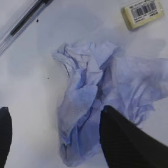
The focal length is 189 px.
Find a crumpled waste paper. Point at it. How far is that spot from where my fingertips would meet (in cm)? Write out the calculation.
Where the fingertips would meet: at (54, 111), depth ≈ 12.1 cm
Crumpled waste paper: at (106, 95), depth ≈ 15.6 cm
Ahead = object depth − fingertip depth = 15.6 − 12.1 = 3.5 cm
Right of the fingertips ≈ 4.2 cm
Down from the fingertips ≈ -0.6 cm
Distance = √(ahead² + right² + down²) = √(3.5² + 4.2² + (-0.6)²) = 5.5 cm
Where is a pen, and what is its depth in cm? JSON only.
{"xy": [15, 25], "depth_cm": 18.6}
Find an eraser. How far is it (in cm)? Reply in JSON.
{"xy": [142, 10], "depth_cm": 17.5}
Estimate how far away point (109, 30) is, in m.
0.188
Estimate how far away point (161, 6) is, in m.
0.175
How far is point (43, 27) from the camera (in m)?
0.188
